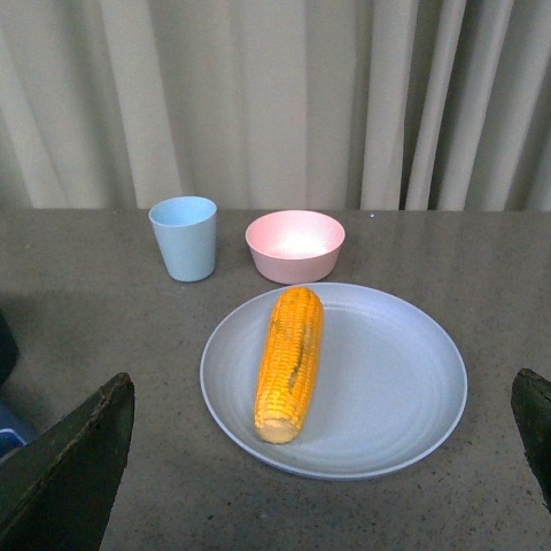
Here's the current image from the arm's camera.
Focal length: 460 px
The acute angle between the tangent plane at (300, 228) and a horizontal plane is 62 deg.
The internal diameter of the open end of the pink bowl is 112 millimeters.
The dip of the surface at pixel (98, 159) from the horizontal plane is 88 deg.
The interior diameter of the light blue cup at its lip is 72 millimeters.
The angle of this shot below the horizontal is 32 deg.
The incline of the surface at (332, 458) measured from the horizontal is 3 deg.
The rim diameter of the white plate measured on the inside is 205 millimeters.
